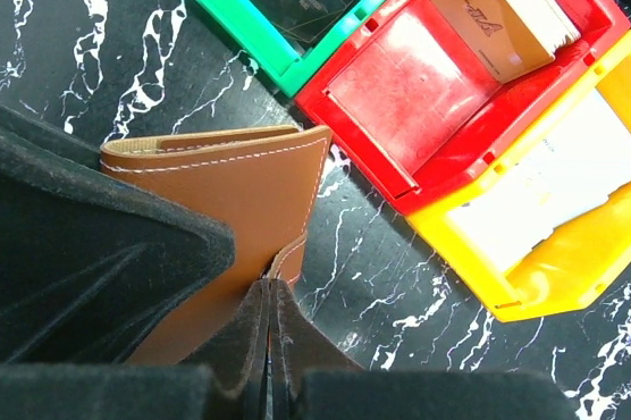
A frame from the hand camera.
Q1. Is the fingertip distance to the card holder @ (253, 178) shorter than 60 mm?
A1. Yes.

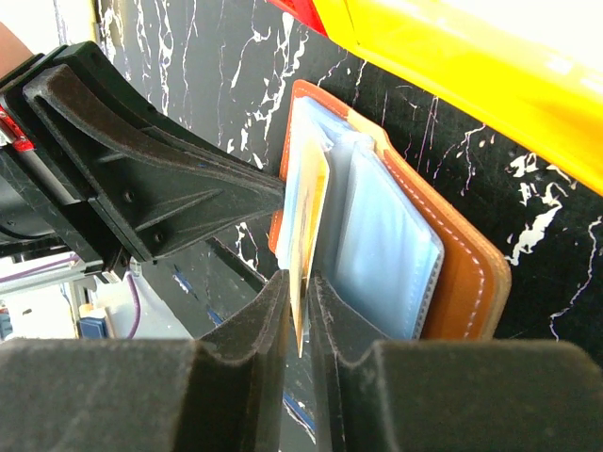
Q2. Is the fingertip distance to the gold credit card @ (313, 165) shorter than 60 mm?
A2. Yes.

